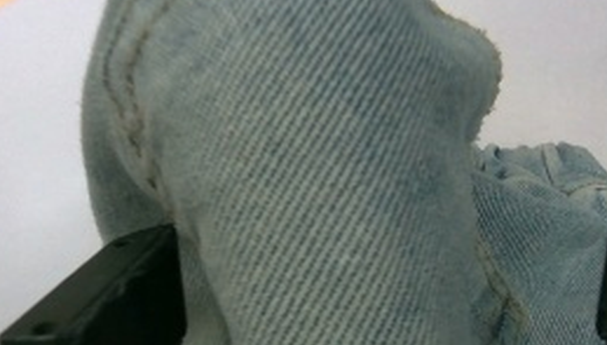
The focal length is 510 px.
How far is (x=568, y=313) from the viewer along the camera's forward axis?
0.395 feet

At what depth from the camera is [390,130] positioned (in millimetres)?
62

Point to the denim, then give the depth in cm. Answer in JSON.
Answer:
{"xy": [324, 188], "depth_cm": 5.9}

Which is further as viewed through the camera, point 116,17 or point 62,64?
point 62,64

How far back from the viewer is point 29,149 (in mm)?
276

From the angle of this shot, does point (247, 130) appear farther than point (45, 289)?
No

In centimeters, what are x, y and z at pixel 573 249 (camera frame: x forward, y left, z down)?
(13.3, -7.5, 2.1)

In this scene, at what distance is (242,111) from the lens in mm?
62

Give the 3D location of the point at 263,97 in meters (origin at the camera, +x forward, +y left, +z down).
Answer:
(0.062, 0.004, -0.009)

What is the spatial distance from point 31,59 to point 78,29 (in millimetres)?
32

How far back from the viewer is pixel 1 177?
0.267 metres

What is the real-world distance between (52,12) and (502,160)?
293 mm

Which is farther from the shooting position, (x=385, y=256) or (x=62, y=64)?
(x=62, y=64)

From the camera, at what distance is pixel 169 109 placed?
68 millimetres

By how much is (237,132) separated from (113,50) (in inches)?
1.02

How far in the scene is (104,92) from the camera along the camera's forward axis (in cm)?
8.1

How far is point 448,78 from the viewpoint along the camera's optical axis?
0.073 metres
